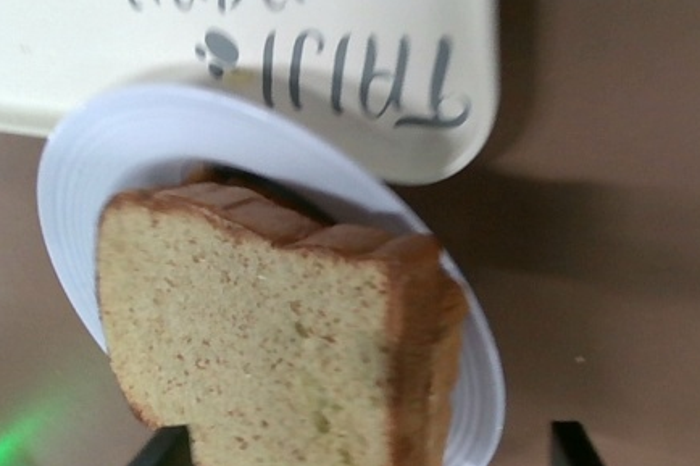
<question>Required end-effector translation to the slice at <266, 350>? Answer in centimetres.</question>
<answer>Left: 3.6 cm; up: 1.0 cm; forward: 3.6 cm</answer>
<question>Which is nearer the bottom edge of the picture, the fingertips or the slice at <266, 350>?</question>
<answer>The fingertips</answer>
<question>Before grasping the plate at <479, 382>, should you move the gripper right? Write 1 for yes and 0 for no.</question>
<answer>1</answer>
